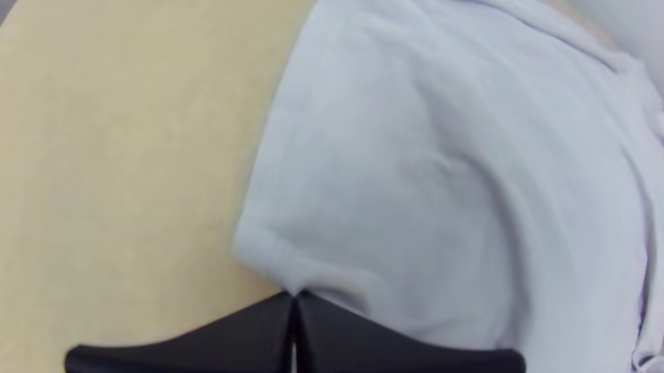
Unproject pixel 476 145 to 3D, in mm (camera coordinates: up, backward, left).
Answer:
(28, -206, -95)

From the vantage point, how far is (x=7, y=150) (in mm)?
150

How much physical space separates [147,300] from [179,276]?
0.077 ft

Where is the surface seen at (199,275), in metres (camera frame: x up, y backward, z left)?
(-0.048, -0.167, 0.071)

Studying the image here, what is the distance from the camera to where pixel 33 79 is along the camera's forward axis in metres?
0.16

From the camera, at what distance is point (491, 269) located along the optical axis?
0.19 m

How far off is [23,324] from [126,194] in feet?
0.39

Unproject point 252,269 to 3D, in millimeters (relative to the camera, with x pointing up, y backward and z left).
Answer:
(-44, -173, 42)

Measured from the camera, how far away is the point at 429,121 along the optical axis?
0.20m

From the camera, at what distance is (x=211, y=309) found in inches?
6.50

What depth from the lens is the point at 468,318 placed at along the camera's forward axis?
18.1cm

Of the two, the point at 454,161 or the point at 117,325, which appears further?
the point at 454,161

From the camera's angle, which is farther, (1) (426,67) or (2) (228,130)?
(1) (426,67)

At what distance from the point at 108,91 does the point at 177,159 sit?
0.07 m

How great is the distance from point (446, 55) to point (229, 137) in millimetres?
160

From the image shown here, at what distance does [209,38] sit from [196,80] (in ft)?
0.11

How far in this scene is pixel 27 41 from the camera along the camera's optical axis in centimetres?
16.6

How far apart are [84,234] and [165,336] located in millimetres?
77

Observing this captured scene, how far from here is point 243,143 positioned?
0.19m

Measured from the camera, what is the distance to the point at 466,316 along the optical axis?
0.18 metres

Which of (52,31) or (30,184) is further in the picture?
(52,31)
